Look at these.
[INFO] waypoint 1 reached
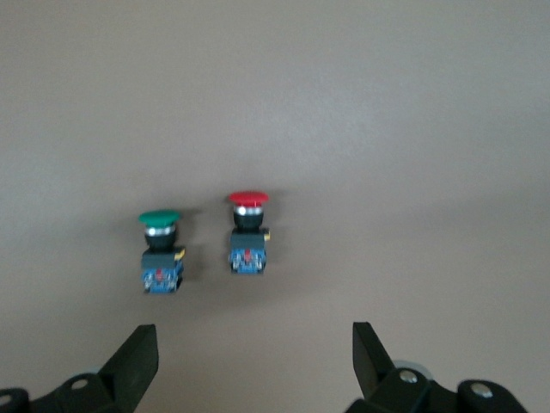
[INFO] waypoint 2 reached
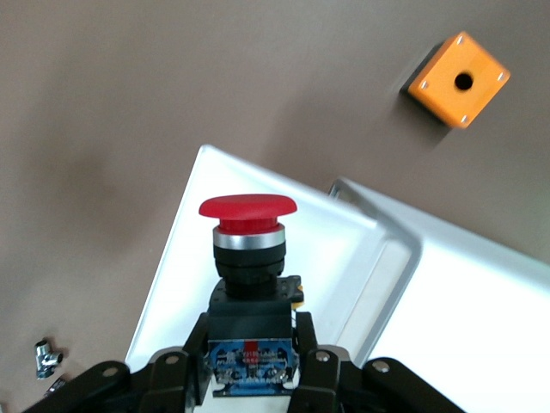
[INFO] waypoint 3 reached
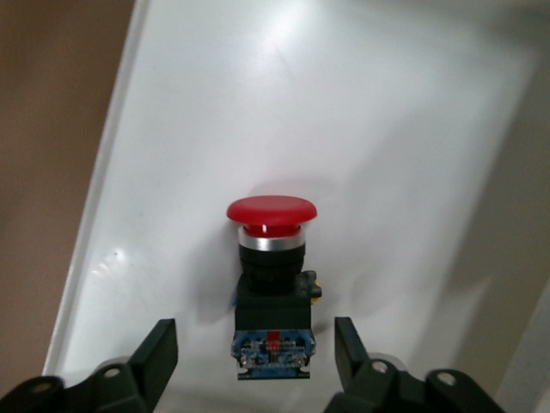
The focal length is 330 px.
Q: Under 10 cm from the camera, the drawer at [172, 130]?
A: no
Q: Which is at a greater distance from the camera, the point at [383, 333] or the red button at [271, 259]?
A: the point at [383, 333]
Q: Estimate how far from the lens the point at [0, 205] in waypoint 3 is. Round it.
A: about 20 cm
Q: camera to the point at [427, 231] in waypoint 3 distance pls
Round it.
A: about 17 cm
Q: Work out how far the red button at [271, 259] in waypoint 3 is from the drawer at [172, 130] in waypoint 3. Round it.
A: about 8 cm
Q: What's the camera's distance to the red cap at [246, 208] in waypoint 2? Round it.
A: about 13 cm
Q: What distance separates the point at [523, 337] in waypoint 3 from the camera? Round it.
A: about 17 cm
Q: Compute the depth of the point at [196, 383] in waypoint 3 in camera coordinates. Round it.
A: about 19 cm
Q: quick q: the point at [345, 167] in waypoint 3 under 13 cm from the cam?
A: no
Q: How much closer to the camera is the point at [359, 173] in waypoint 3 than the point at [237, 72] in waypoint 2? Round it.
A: 27 cm
